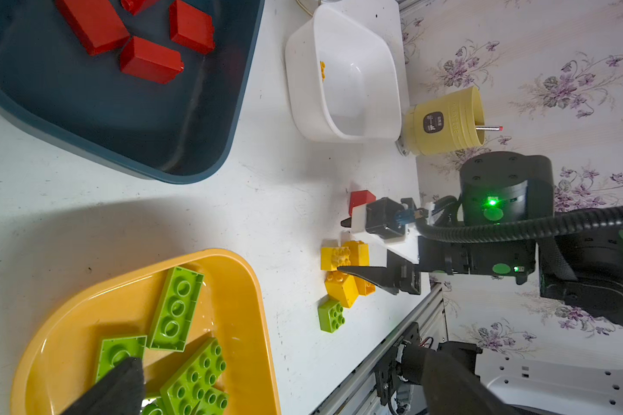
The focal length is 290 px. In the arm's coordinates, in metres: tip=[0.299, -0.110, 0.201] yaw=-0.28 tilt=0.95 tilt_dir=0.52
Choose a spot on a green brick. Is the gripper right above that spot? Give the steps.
Green brick: pixel (193, 379)
Going straight down, the gripper lands at: (113, 303)
Gap right in the picture ≈ 0.062 m
Gap up in the picture ≈ -0.065 m
Picture right, in the arm's axes = (cos(yaw), sin(yaw)) = (cos(-0.28), sin(-0.28)) = (0.961, -0.276)
Picture up, in the arm's axes = (-sin(yaw), cos(yaw)) = (0.276, 0.961)
Move = gap right × picture right + gap up × picture up = 0.062 × (0.961, -0.276) + (-0.065) × (0.276, 0.961) = (0.042, -0.080) m
Goal = tip + move = (0.299, -0.110) + (0.042, -0.080) = (0.341, -0.190) m
Distance to move = √(0.042² + (-0.080)²) = 0.090 m
Lined up (within 0.02 m)? 0.090 ≥ 0.02, so no
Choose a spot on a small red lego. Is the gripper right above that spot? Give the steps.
Small red lego: pixel (150, 62)
Going straight down, the gripper lands at: (113, 303)
Gap right in the picture ≈ 0.003 m
Gap up in the picture ≈ 0.180 m
Picture right, in the arm's axes = (cos(yaw), sin(yaw)) = (cos(-0.28), sin(-0.28)) = (0.961, -0.276)
Picture up, in the arm's axes = (-sin(yaw), cos(yaw)) = (0.276, 0.961)
Move = gap right × picture right + gap up × picture up = 0.003 × (0.961, -0.276) + 0.180 × (0.276, 0.961) = (0.053, 0.172) m
Goal = tip + move = (0.299, -0.110) + (0.053, 0.172) = (0.352, 0.062) m
Distance to move = √(0.053² + 0.172²) = 0.180 m
Lined up (within 0.02 m)? 0.180 ≥ 0.02, so no
